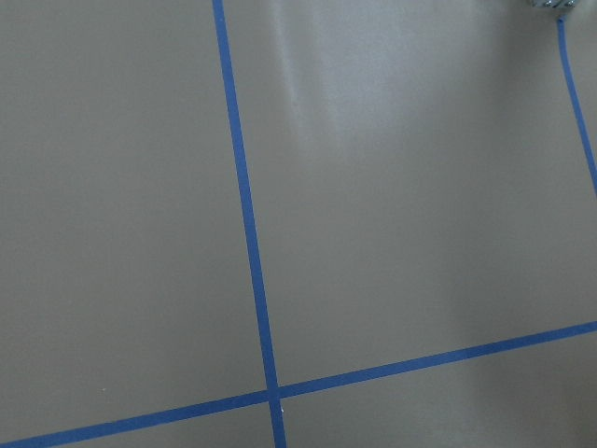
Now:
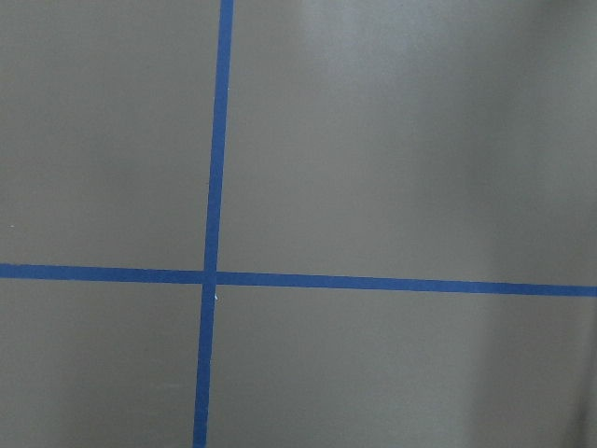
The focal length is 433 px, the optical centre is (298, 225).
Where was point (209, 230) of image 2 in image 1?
[264, 352]
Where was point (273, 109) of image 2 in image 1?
[296, 237]
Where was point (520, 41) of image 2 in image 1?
[486, 126]
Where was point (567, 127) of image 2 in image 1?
[545, 187]
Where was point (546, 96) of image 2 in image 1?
[520, 166]
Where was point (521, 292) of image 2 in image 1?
[542, 341]
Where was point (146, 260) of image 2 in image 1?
[218, 392]
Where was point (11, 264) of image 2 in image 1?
[109, 422]
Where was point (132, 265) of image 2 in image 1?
[208, 399]
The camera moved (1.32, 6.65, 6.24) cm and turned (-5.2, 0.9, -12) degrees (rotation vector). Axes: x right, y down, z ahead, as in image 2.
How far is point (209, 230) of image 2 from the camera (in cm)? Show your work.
Same point in image 1: (264, 352)
Lens distortion: small
With the camera's turn undone = (264, 352) rotated by (5.2, -0.9, 12) degrees = (237, 301)
Shift in y = 301 - 230 = 71 px
Pixels from centre = 301 - 225 = 76 px
Depth = (focal length * move down - pixels from centre * move ahead) / shift = (433 * 6.65 - 76 * 6.24) / 71 = (2879.45 - 474.24) / 71 = 2405.21 / 71 = 33.9 cm
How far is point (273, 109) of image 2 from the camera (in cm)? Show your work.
Same point in image 1: (296, 237)
Lens distortion: small
With the camera's turn undone = (296, 237) rotated by (5.2, -0.9, 12) degrees = (291, 197)
Shift in y = 197 - 109 = 88 px
Pixels from centre = 197 - 225 = -28 px
Depth = (focal length * move down - pixels from centre * move ahead) / shift = (433 * 6.65 - (-28) * 6.24) / 88 = (2879.45 - (-174.72)) / 88 = 3054.17 / 88 = 34.7 cm
